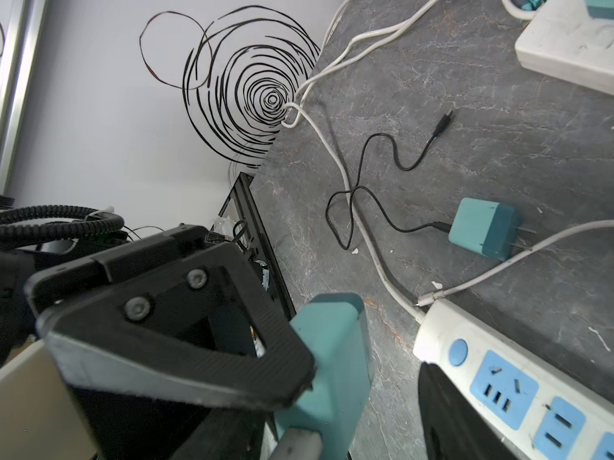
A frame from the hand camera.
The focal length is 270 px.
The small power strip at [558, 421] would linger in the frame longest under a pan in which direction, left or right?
right
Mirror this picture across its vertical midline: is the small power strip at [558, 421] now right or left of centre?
left
